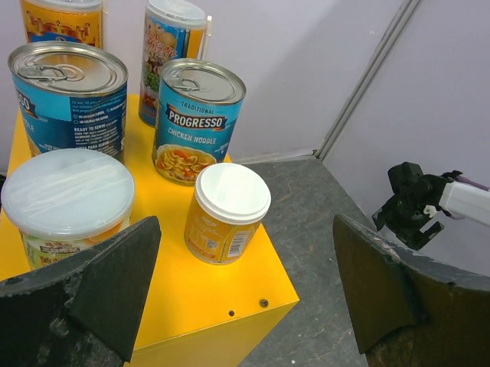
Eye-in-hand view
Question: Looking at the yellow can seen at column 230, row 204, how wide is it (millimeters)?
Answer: 59 millimeters

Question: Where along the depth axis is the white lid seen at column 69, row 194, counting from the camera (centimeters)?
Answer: 18.6 centimeters

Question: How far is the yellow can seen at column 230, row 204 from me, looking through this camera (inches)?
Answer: 9.4 inches

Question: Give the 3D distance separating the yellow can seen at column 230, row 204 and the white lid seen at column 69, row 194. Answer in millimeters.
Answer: 112 millimeters

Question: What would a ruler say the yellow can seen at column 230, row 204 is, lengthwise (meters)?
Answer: 0.093 meters

